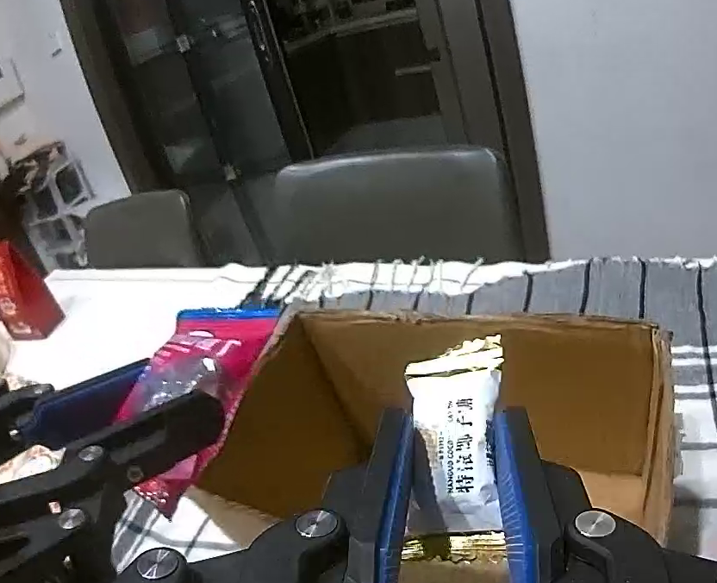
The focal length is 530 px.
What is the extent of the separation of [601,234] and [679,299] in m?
0.962

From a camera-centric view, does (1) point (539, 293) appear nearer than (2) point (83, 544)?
No

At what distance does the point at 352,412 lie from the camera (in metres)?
0.402

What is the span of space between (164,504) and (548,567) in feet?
0.412

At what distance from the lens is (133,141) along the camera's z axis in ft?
6.409

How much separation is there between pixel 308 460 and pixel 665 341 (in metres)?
0.247

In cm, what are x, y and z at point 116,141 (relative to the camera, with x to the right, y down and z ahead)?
(-98.3, -57.4, 190.8)

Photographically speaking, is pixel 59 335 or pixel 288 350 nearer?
pixel 288 350

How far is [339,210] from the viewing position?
2.420 feet

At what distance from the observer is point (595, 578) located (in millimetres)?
64

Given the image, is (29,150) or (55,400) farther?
(29,150)

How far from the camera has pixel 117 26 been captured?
168.9 centimetres

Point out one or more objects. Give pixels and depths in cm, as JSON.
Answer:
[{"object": "red box", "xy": [15, 290], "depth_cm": 80.4}]

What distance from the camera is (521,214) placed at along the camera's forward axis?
1.410 meters

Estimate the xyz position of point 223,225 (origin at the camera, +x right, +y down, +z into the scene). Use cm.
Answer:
(-55.3, -26.1, 210.7)

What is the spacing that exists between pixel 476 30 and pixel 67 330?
1.160 m

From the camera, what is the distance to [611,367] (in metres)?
0.270

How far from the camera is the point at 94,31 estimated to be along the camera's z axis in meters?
1.688
